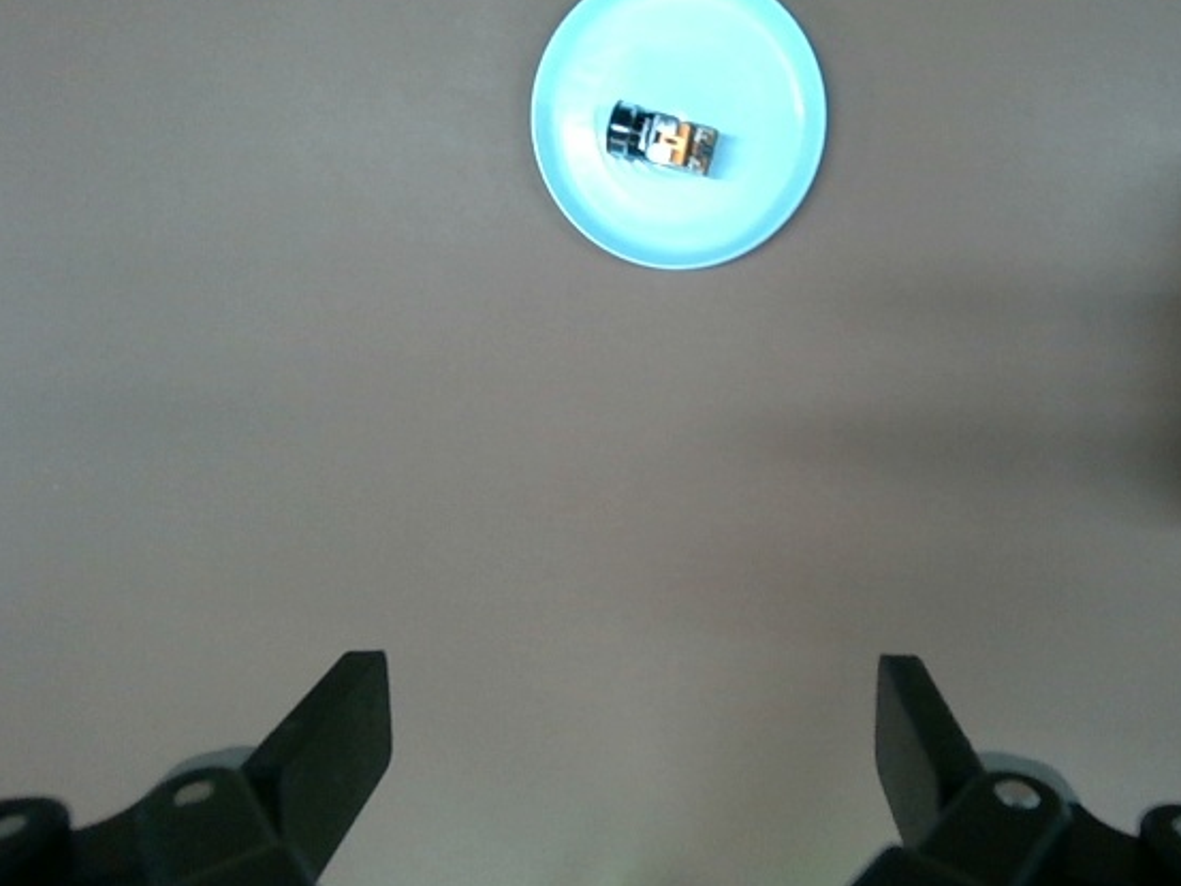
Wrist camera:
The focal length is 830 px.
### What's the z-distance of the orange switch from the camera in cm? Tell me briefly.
Somewhere near 50.5 cm.

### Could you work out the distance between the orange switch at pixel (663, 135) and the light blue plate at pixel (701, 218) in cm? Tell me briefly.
Just about 6.4 cm.

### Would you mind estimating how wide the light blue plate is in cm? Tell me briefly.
Somewhere near 18.6 cm.

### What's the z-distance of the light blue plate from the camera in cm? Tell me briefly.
Close to 54.5 cm.

